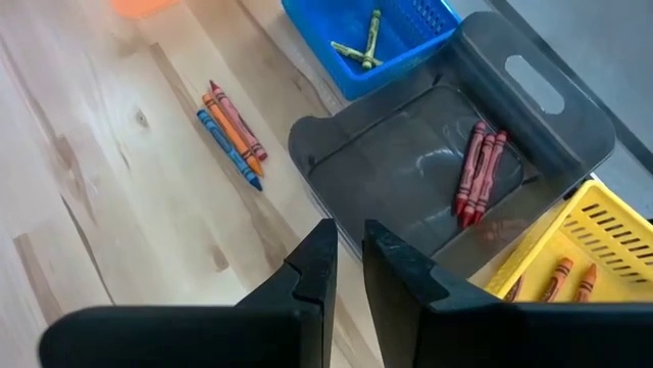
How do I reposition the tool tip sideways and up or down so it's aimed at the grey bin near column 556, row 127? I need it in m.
Shift it 0.169 m to the right and 0.005 m up.

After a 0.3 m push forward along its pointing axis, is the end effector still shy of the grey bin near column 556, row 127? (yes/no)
No

